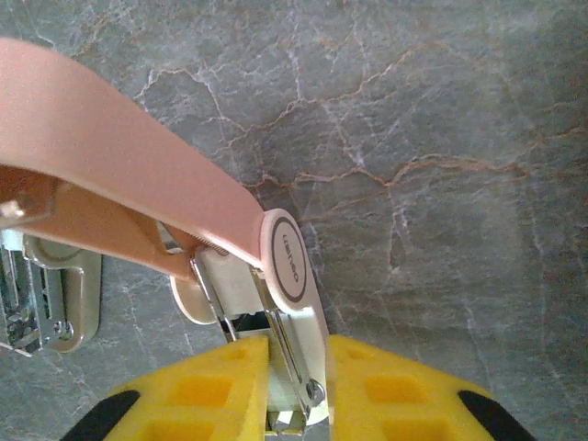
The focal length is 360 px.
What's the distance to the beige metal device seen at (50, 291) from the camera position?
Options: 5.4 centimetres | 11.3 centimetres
11.3 centimetres

